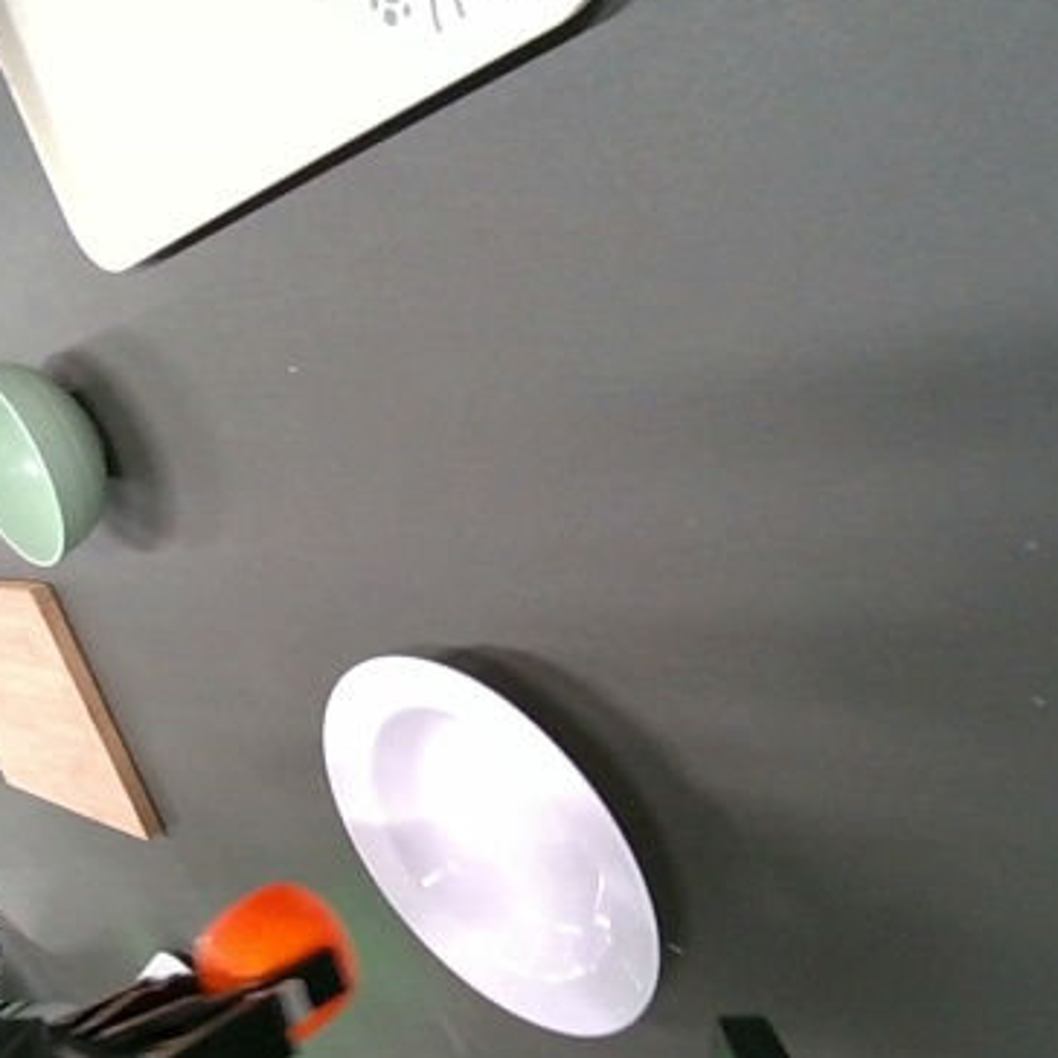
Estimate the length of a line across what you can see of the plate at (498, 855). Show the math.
True span ~ 21.7 cm
Edge pixels: (353, 672), (632, 1022)
Apparent span = sqrt((632 - 353)**2 + (1022 - 672)**2) = 448 px
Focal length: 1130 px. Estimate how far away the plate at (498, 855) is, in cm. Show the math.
Depth = focal length * true span / apparent span = 1130 * 21.7 / 448 = 54.7 cm
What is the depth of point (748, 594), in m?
0.413
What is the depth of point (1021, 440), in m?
0.319
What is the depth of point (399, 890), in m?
0.647
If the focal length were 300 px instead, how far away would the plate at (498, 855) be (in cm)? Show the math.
Depth = focal length * true span / apparent span = 300 * 21.7 / 448 = 14.5 cm
